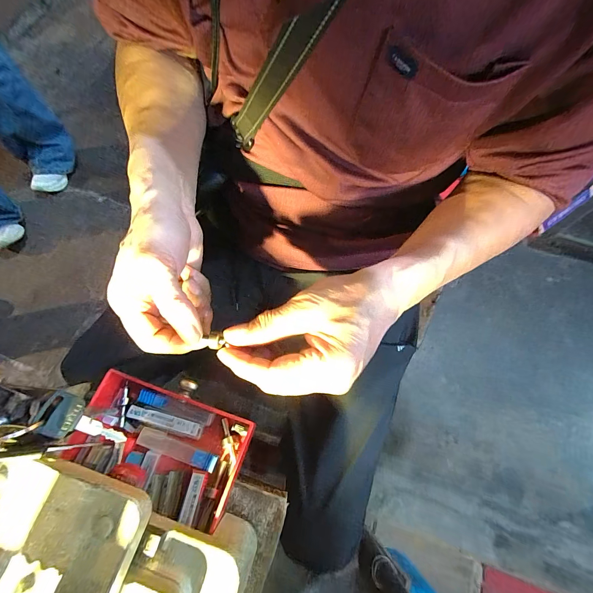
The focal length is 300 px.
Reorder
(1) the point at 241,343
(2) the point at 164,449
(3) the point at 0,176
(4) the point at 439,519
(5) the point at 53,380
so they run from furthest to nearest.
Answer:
(3) the point at 0,176 > (5) the point at 53,380 > (4) the point at 439,519 > (2) the point at 164,449 > (1) the point at 241,343

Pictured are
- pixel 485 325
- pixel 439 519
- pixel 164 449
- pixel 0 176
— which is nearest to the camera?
pixel 164 449

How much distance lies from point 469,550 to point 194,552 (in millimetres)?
871

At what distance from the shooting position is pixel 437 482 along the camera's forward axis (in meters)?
0.789

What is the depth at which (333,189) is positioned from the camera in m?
0.287

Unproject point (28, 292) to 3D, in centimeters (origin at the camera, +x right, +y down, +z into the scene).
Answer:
(-85.4, -1.4, 95.6)

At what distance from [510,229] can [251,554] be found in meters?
0.350

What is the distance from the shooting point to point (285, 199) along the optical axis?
32.3cm

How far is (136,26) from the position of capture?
279 millimetres

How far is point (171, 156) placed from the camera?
0.900 feet

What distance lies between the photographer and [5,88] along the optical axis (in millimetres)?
879

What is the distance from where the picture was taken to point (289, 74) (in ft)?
0.769

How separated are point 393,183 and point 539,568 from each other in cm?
103.8

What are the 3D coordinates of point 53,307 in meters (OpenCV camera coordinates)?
(-0.763, 0.035, 0.943)

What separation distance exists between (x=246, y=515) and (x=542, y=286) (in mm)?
1182

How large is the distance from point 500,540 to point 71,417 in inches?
40.34

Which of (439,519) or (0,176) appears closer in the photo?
(439,519)

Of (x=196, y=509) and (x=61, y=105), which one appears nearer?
(x=196, y=509)

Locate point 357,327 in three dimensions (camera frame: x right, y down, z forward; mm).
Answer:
(41, 21, 199)

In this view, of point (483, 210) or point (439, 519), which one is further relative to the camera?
point (439, 519)

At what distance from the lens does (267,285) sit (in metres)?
0.410

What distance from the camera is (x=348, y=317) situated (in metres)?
0.201

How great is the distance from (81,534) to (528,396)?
1070mm
